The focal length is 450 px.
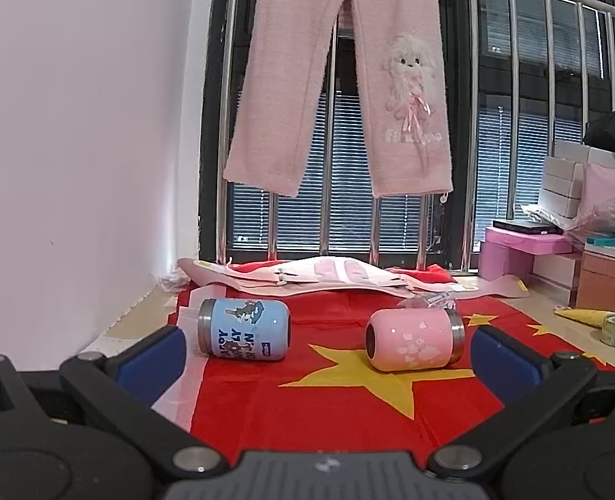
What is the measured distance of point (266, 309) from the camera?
1.810ft

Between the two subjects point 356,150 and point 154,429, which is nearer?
point 154,429

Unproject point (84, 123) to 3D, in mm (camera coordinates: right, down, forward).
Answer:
(-295, -160, 518)

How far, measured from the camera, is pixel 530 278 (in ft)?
3.190

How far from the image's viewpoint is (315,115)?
96.2 centimetres

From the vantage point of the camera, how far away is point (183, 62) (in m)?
1.038

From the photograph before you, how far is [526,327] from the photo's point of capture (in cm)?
67.2

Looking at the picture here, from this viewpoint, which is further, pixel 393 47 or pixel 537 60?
pixel 537 60

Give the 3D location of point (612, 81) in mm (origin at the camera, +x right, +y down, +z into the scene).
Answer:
(925, -496, 1051)

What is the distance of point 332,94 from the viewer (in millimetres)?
1017

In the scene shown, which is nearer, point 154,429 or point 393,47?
point 154,429

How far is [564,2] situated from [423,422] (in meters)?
1.302

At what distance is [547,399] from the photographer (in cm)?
7.2

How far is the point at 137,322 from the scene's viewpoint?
0.691 meters

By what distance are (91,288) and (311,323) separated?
34.2cm

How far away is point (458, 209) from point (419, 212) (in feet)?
0.351

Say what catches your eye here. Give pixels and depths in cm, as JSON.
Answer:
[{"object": "red flag cloth", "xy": [332, 394], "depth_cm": 47.1}, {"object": "white wall", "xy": [81, 119], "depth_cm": 50.9}, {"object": "steel railing", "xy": [550, 39], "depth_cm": 100.7}, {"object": "pink cup", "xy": [413, 339], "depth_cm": 50.8}, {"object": "blue cup", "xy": [243, 330], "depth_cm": 53.4}]

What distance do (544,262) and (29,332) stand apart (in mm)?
990
